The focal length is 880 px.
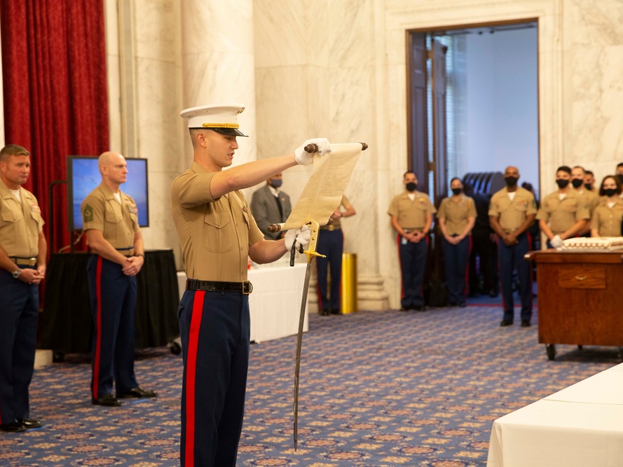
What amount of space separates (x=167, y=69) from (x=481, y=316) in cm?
504

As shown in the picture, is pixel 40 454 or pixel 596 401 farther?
pixel 40 454

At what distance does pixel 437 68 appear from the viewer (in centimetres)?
1317

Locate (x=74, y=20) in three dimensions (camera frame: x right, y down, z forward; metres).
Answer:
(-2.56, -2.30, 9.50)

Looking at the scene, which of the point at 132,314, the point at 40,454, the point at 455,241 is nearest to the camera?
the point at 40,454

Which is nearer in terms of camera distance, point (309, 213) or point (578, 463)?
point (578, 463)

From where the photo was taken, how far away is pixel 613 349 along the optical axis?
27.4 ft

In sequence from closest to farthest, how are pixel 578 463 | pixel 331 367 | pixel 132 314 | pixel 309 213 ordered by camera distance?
1. pixel 578 463
2. pixel 309 213
3. pixel 132 314
4. pixel 331 367

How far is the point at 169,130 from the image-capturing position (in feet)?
36.1

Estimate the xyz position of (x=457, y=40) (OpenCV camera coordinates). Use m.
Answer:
(2.91, -3.84, 17.51)

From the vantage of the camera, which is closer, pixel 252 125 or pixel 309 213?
pixel 309 213

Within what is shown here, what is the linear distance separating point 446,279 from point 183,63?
16.3ft

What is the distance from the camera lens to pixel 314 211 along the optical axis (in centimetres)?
322

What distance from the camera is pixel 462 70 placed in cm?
1802

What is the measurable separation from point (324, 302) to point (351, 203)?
161cm

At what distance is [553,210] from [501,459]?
8.11 meters

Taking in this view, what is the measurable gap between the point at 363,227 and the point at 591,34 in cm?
400

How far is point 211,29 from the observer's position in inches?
412

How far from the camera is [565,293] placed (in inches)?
301

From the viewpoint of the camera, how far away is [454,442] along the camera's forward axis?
501 centimetres

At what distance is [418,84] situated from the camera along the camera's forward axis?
505 inches

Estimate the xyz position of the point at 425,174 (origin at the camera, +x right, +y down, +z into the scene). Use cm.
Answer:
(168, -87, 1306)

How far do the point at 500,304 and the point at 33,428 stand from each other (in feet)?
27.1
